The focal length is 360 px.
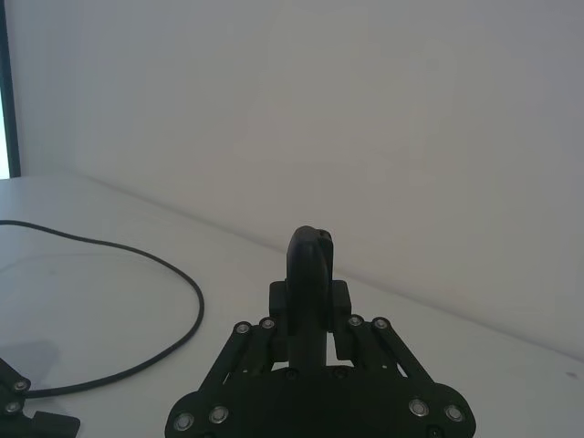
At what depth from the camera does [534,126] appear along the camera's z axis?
362 mm

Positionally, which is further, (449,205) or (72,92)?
(72,92)

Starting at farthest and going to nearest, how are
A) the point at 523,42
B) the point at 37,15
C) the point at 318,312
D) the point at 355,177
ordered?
the point at 37,15, the point at 355,177, the point at 523,42, the point at 318,312

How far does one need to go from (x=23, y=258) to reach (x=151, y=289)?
158 millimetres

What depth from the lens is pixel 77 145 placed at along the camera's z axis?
0.690 m

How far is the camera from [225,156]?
1.766 ft

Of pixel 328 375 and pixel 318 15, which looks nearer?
pixel 328 375

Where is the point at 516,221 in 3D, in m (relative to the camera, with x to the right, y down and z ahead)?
(0.244, 0.003, 0.389)

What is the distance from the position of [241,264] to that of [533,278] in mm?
342

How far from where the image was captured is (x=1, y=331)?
0.974ft

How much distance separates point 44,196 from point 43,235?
15.9 cm

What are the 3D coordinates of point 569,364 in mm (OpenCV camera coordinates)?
(290, 153, 372)

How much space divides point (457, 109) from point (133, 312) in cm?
39.5

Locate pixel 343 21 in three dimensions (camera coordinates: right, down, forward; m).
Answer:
(0.060, -0.230, 0.417)

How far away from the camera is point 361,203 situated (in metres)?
0.463

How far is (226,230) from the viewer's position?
57.0 cm

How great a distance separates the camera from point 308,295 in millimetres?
148

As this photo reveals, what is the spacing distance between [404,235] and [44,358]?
384mm

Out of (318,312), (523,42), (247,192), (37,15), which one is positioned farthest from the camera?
(37,15)

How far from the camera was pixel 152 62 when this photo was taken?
1.824 ft

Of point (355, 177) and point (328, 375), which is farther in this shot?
point (355, 177)

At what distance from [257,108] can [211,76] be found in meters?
0.089

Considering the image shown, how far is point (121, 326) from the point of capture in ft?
1.064
